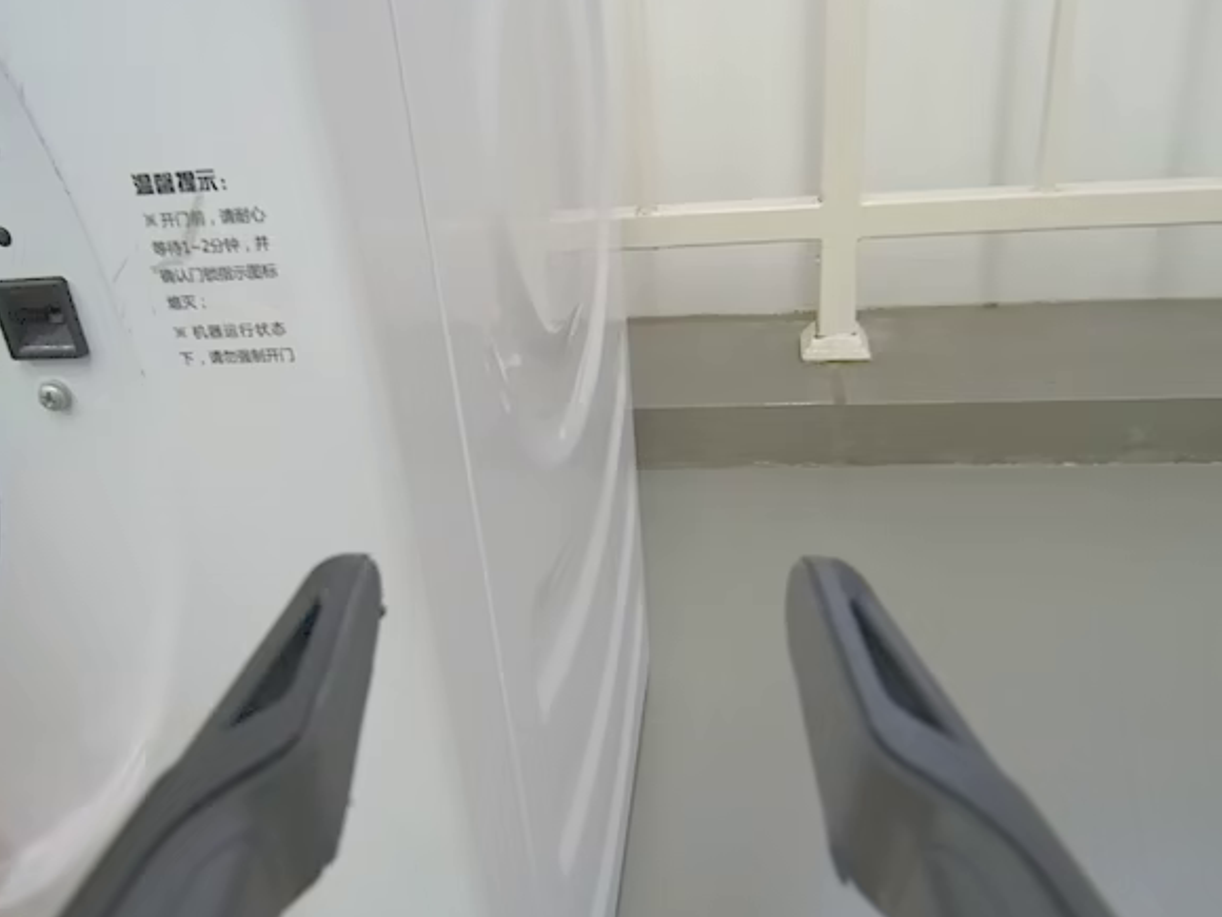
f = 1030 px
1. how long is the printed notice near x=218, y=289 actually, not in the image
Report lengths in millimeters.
46
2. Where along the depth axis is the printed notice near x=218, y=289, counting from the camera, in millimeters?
243
